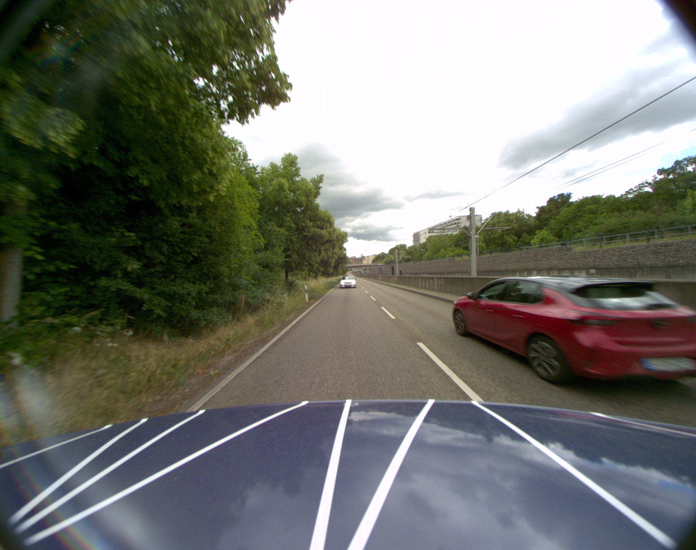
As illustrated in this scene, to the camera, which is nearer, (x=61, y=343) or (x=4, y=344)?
(x=4, y=344)

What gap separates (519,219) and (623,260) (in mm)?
44868

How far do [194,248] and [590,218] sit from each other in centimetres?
5195

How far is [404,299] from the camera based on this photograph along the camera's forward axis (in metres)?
14.9

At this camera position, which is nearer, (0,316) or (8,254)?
(8,254)

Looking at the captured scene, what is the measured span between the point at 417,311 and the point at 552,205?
2175 inches

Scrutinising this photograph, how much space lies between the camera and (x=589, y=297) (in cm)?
290

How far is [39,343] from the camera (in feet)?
10.5

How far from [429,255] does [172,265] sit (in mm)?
78300

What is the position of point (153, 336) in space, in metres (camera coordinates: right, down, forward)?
(-4.26, 1.27, 5.31)

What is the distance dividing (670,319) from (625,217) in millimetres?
51083

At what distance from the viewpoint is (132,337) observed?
18.0ft

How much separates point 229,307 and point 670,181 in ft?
176

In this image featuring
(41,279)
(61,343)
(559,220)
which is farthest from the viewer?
(559,220)

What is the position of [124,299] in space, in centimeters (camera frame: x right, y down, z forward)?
(-463, 45, 504)

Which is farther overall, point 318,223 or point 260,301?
point 318,223

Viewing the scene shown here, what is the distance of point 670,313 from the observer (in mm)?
2155

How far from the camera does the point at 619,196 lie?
1405 inches

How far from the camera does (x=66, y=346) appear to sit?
3.73 m

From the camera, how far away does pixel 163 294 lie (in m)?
5.35

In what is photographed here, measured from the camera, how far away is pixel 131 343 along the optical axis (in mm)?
5058

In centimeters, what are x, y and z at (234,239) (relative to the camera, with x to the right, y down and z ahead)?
(-280, -93, 595)

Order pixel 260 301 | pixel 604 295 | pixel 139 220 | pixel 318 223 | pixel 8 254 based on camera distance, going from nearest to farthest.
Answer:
pixel 604 295
pixel 8 254
pixel 139 220
pixel 260 301
pixel 318 223
